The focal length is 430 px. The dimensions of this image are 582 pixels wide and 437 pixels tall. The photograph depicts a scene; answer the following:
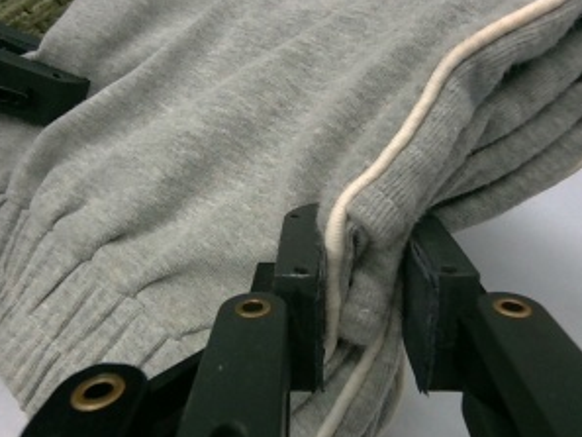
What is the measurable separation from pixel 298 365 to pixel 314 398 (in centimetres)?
1.1

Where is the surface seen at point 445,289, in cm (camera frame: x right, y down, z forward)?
(2.6, 1.2, 6.9)

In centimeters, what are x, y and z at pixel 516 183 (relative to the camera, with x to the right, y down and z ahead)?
(5.1, -0.8, 9.3)

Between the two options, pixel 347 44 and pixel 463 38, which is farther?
pixel 347 44

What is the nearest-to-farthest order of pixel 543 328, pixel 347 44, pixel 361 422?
pixel 543 328, pixel 361 422, pixel 347 44

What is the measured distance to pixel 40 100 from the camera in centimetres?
17.0

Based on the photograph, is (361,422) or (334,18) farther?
(334,18)

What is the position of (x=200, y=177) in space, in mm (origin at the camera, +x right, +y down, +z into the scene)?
(-25, -11, 119)

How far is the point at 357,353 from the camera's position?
0.086m

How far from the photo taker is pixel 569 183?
188 millimetres

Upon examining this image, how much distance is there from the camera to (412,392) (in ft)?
0.520

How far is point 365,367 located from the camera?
0.082 metres

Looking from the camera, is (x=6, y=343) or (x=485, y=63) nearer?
(x=485, y=63)

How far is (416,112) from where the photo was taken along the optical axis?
0.077m

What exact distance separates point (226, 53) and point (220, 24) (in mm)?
18

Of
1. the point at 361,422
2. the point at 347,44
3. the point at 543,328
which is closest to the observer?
the point at 543,328

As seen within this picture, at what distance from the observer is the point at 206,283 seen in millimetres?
111

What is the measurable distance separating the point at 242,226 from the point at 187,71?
0.070 meters

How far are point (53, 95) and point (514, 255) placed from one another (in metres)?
0.197

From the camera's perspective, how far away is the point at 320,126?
9.5 centimetres

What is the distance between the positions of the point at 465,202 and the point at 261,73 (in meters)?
0.064

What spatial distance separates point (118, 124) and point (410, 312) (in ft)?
0.389

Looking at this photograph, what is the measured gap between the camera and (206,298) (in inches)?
4.30
